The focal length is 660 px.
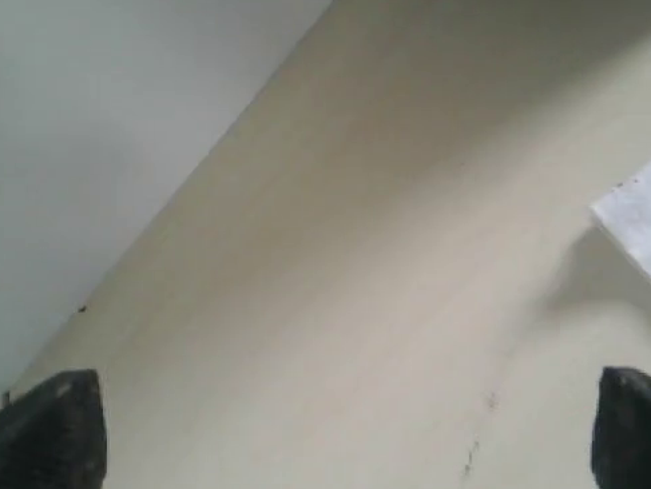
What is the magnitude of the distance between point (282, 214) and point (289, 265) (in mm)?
45

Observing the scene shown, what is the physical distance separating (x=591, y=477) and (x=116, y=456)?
1.078 feet

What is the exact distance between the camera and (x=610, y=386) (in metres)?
0.111

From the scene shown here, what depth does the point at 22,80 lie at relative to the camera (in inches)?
18.32

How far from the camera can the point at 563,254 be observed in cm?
28.5

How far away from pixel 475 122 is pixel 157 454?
0.285 meters

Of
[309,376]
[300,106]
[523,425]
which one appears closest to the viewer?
[523,425]

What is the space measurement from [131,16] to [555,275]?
344 mm

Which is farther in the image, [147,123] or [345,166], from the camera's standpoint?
[147,123]

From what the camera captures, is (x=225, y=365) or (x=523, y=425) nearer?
(x=523, y=425)

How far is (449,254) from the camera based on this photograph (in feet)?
1.083

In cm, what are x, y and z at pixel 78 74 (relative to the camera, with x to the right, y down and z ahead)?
(-17.6, -12.1, 47.6)

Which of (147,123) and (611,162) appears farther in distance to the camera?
(147,123)

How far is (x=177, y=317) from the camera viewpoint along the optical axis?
1.577 ft

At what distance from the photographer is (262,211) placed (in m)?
0.463

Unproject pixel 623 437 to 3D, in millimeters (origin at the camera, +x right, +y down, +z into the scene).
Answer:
(49, 31, 107)

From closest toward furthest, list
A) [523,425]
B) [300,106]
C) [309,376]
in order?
[523,425] < [309,376] < [300,106]

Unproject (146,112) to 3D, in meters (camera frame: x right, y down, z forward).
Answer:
(-0.137, -0.101, 0.511)

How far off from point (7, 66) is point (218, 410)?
0.274m

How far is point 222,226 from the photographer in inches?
19.39

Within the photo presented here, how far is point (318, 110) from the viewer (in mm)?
469

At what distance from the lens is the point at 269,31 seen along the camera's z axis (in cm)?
50.8

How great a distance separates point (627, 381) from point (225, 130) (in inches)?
18.56
